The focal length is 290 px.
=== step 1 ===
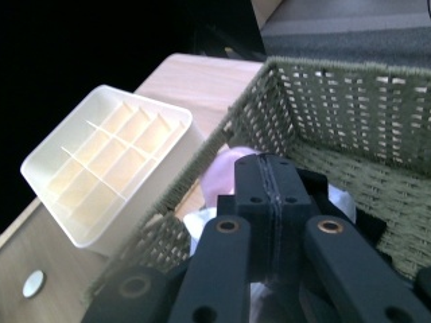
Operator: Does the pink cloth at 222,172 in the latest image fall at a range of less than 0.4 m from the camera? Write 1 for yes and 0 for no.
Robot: 1
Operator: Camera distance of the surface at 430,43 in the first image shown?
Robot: I'd say 1.134 m.
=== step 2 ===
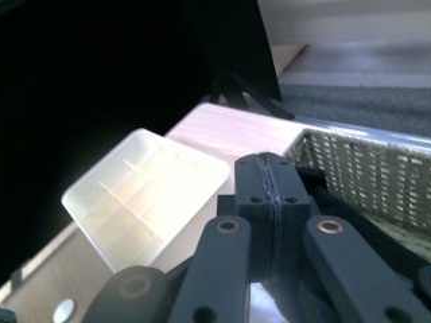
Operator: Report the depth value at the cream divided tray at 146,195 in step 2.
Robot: Around 0.501 m.
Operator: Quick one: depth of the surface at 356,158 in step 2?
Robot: It's 0.299 m away.
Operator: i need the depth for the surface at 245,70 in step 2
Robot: The surface at 245,70 in step 2 sits about 1.548 m away.
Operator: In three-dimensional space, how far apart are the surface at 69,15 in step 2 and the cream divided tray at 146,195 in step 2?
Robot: That's roughly 1.066 m.
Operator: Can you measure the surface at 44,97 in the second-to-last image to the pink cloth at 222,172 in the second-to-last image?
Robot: I'd say 1.262 m.
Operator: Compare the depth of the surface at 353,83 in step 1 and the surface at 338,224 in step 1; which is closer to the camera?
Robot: Looks like the surface at 338,224 in step 1.
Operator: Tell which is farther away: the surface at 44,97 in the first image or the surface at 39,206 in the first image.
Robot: The more distant is the surface at 44,97 in the first image.
